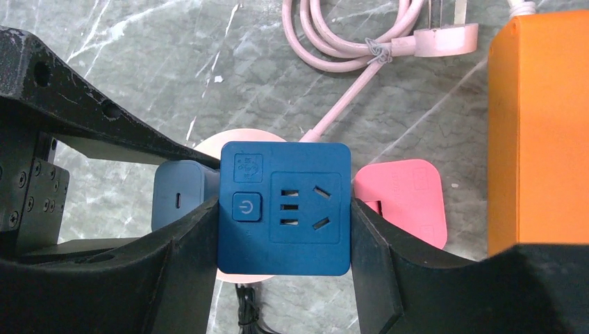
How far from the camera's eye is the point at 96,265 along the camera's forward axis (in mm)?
63

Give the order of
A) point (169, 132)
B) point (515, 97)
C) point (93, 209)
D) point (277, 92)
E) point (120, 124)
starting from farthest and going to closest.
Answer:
1. point (93, 209)
2. point (169, 132)
3. point (277, 92)
4. point (515, 97)
5. point (120, 124)

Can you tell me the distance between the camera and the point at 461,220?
20.6 centimetres

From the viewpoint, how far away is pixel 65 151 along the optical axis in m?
0.310

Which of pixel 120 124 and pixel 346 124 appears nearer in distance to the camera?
pixel 120 124

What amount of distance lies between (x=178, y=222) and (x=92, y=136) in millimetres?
52

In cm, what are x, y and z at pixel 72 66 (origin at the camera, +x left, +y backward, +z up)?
(23.1, -30.2, 10.0)

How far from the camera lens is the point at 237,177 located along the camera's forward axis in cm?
13.4

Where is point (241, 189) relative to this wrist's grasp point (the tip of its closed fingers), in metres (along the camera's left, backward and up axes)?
(0.020, 0.016, 0.008)

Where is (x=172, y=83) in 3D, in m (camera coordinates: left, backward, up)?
(0.114, -0.269, 0.073)

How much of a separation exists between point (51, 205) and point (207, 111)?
0.139 metres

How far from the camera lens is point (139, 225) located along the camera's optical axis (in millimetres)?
285

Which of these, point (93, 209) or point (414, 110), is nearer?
point (414, 110)

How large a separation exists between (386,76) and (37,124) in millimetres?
198

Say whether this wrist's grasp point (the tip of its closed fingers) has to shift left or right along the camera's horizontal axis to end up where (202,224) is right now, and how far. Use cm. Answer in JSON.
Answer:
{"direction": "left", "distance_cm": 3.1}

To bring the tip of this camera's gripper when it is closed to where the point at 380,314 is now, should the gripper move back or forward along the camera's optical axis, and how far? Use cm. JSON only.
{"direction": "back", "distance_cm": 6.0}

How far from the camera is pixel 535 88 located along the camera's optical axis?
14.8 centimetres

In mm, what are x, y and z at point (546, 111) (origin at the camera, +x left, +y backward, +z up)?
(-122, -147, 27)

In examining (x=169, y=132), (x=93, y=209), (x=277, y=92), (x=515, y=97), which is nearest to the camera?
(x=515, y=97)

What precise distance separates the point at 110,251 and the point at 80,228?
0.288m

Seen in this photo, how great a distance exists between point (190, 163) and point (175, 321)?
0.284 ft

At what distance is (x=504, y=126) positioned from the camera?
0.548 feet

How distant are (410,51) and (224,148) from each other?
14.2 centimetres

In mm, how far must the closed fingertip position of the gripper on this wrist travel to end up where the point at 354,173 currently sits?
89

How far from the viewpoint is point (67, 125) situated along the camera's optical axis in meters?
0.108

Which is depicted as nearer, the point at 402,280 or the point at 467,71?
the point at 402,280

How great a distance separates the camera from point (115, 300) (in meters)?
0.060
